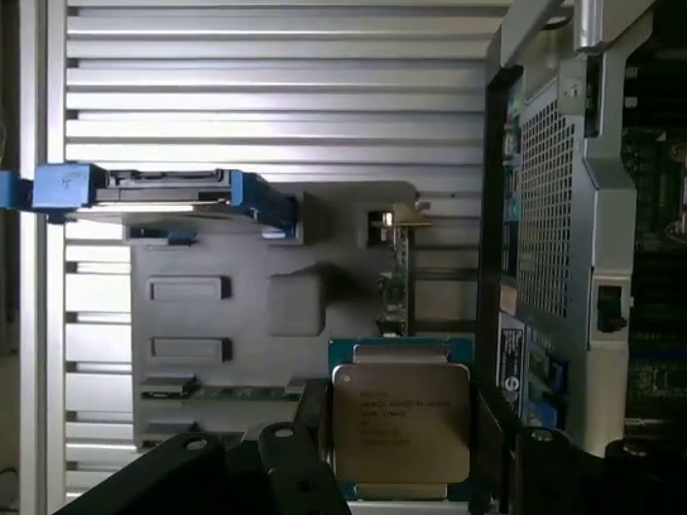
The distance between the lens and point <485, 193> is 35.3 cm.
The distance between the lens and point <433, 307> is 37.8 cm.
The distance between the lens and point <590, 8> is 20.6 cm.
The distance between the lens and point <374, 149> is 37.9 cm.
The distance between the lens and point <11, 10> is 122.2 cm.
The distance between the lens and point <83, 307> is 39.7 cm.
